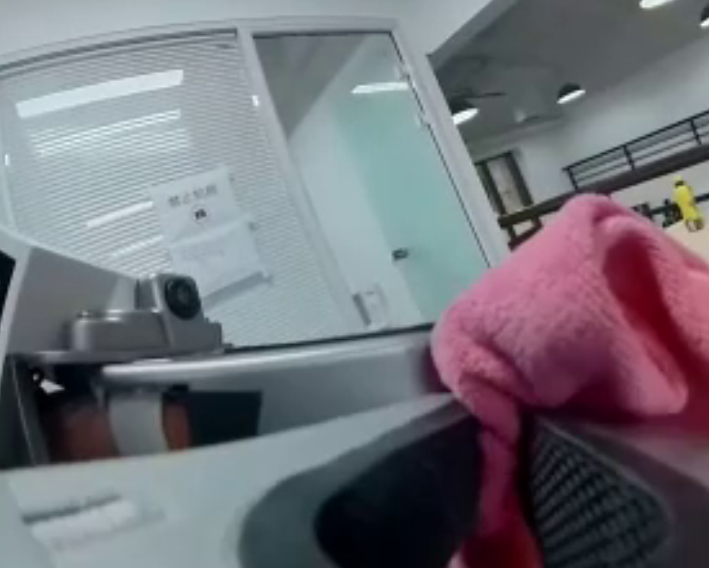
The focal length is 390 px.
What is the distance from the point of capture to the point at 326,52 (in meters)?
2.236

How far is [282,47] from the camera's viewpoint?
209.3 centimetres

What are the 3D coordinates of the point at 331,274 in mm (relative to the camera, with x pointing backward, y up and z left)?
(-2068, 45, 118)

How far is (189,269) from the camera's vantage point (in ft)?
5.890

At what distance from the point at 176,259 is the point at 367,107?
5.035ft

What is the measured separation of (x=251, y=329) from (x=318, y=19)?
5.842ft

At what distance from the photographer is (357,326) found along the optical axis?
2.096m

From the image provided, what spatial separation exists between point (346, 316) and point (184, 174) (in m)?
1.021

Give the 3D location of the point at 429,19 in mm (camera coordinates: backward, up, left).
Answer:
(-2366, 1869, -415)

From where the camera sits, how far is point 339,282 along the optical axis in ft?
6.820

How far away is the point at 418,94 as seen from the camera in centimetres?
243.5

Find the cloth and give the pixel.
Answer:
(645, 321)

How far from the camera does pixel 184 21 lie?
1.874 meters

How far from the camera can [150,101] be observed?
178.9 cm

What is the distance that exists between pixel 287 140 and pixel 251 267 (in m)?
0.729
